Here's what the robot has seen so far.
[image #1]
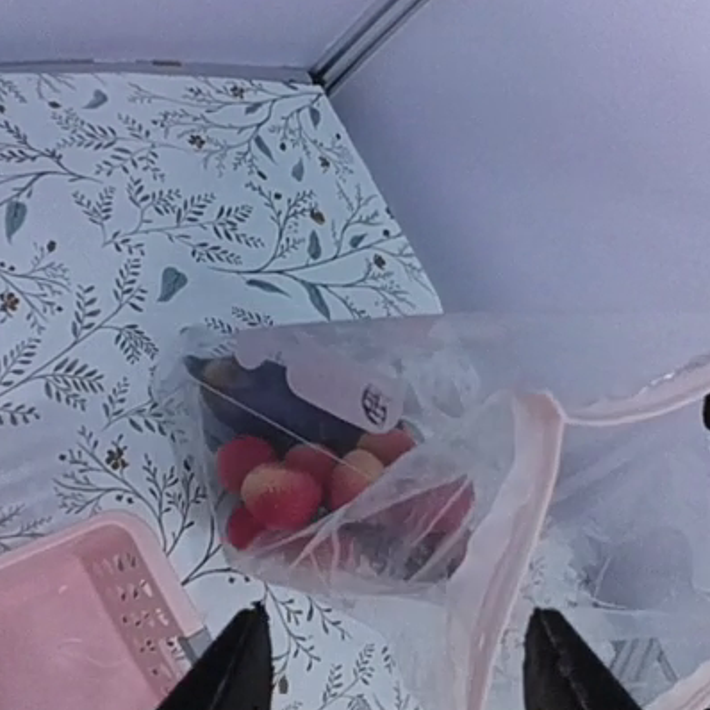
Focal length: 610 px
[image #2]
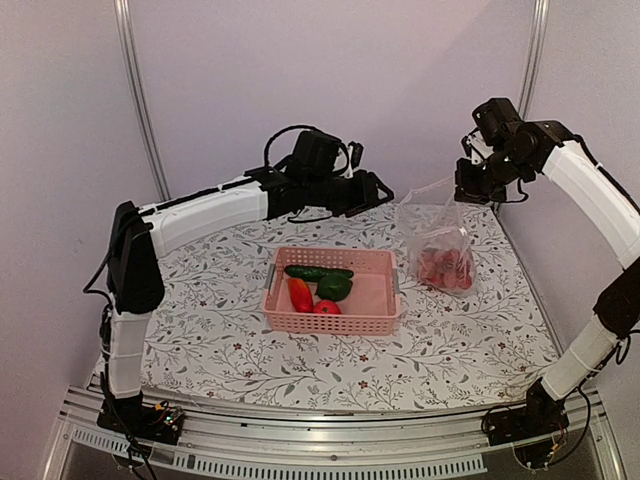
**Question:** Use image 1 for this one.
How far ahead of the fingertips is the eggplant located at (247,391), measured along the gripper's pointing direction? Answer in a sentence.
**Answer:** The gripper's remaining advance to be level with the eggplant located at (247,391) is 25.6 centimeters.

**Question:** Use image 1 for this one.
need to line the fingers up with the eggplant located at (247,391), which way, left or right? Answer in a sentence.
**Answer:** Measured against the claw, the eggplant located at (247,391) lies left.

